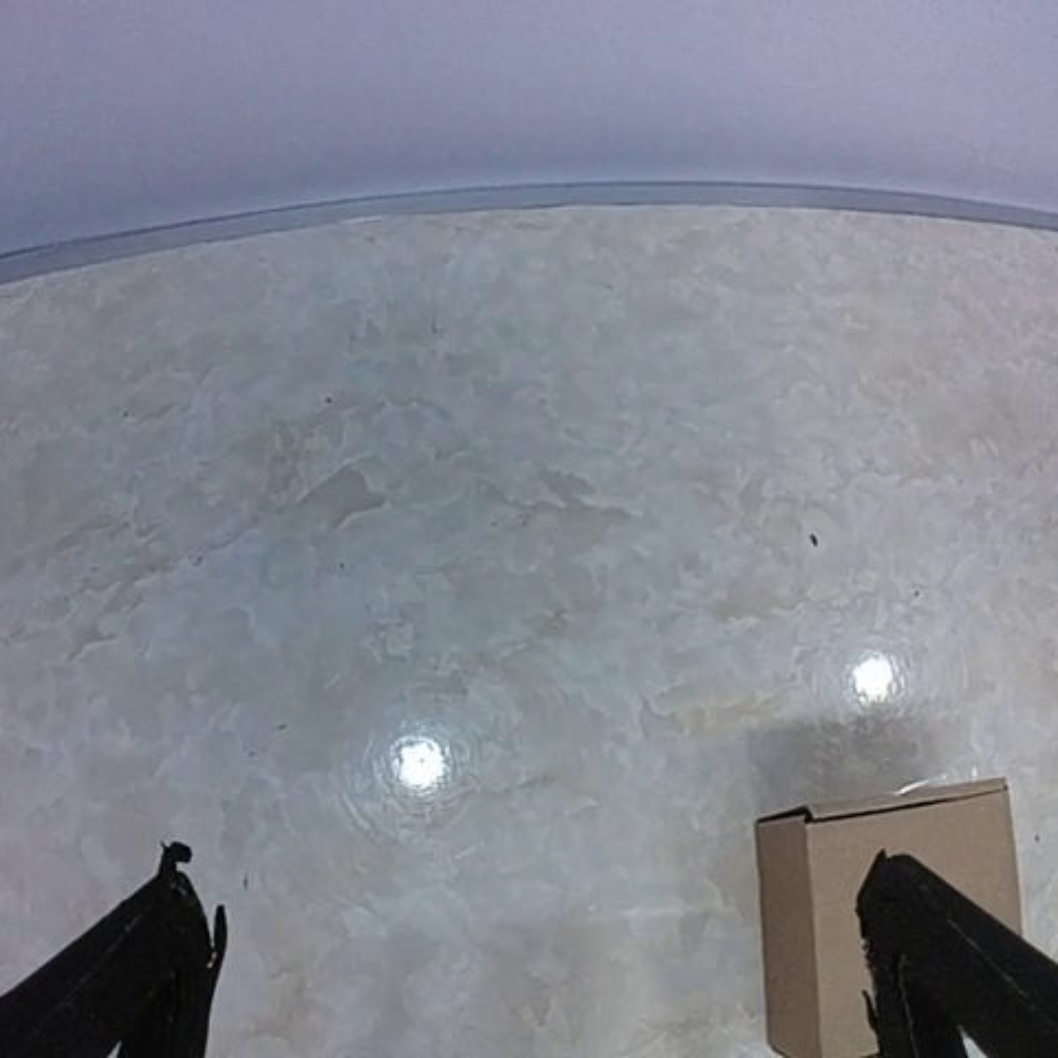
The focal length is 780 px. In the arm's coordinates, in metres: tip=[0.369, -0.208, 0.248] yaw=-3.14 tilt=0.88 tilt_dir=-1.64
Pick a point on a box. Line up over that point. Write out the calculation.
Box: pixel (818, 849)
Going straight down, the gripper lands at: (484, 878)
Offset right in the picture ≈ 0.127 m
Offset up in the picture ≈ 0.005 m
Picture right, in the arm's axes = (cos(yaw), sin(yaw)) = (cos(-3.14), sin(-3.14)) = (-1.000, -0.002)
Picture up, in the arm's axes = (-sin(yaw), cos(yaw)) = (0.002, -1.000)
Move = offset right × picture right + offset up × picture up = 0.127 × (-1.000, -0.002) + 0.005 × (0.002, -1.000) = (-0.127, -0.005) m
Goal = tip + move = (0.369, -0.208) + (-0.127, -0.005) = (0.242, -0.213) m
Distance to move = √((-0.127)² + (-0.005)²) = 0.127 m
Lined up already (within 0.02 m)? 0.127 ≥ 0.02, so no
